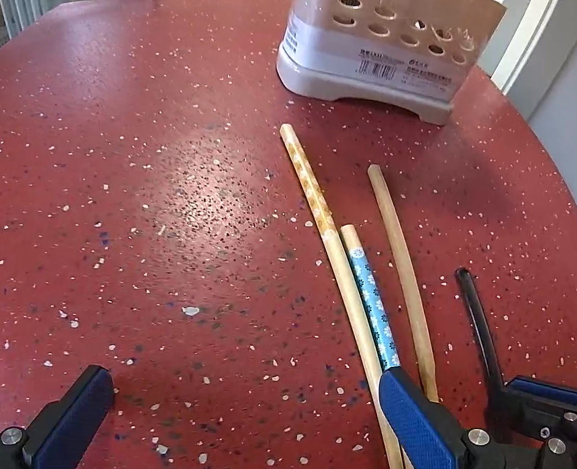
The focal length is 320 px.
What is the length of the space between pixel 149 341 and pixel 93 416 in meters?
0.04

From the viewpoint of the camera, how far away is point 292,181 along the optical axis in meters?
0.17

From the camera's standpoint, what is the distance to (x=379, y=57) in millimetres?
199

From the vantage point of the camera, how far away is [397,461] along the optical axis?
0.10m

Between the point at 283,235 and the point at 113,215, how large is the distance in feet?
0.27

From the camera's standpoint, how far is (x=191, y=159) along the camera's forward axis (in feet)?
0.55

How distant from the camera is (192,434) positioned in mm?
94

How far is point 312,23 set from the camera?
0.18m

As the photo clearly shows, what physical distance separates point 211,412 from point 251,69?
244 millimetres

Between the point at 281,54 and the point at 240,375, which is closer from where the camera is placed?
the point at 240,375

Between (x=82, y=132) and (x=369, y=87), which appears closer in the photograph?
(x=82, y=132)

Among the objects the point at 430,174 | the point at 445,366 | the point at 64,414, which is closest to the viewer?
the point at 64,414

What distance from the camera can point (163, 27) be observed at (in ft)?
0.92

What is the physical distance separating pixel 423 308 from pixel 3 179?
0.810ft

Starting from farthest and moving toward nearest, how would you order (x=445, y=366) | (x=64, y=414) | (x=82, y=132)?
(x=82, y=132)
(x=445, y=366)
(x=64, y=414)

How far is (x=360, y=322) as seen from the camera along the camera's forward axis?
4.99 inches

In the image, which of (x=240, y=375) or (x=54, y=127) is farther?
(x=54, y=127)

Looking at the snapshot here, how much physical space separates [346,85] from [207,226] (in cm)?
15.3

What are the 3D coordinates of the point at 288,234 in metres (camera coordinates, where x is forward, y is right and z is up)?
(0.150, 0.000, 0.000)

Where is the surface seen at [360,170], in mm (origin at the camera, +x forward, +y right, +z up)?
(188, 44, 39)

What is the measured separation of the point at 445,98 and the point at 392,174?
4.38 inches

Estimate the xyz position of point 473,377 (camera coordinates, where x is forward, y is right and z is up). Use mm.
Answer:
(129, 95, -66)

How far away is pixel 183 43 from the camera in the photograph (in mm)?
257
